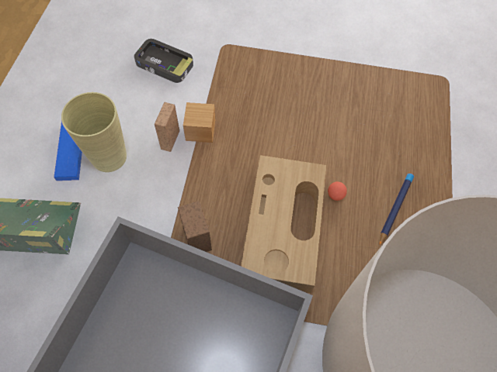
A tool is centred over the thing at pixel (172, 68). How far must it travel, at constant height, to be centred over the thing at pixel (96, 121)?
7.2 inches

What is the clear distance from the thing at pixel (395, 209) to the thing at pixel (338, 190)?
2.4 inches

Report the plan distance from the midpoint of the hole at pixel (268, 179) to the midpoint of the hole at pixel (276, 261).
4.3 inches

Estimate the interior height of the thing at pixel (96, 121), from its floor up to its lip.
3.9 inches

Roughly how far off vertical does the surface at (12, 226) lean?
49°

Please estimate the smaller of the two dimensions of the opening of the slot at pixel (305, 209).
1.2 inches

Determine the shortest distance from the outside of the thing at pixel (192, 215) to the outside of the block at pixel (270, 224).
1.6 inches

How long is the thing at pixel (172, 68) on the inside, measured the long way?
2.8 inches

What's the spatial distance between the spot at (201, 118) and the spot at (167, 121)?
2.1 inches

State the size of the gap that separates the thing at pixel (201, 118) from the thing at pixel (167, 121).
0.4 inches

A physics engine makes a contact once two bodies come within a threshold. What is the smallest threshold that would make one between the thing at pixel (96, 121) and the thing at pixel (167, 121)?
1.6 inches

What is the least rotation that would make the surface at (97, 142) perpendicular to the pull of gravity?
87°

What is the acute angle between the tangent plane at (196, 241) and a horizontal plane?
90°

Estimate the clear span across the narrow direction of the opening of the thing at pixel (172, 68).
1.4 inches

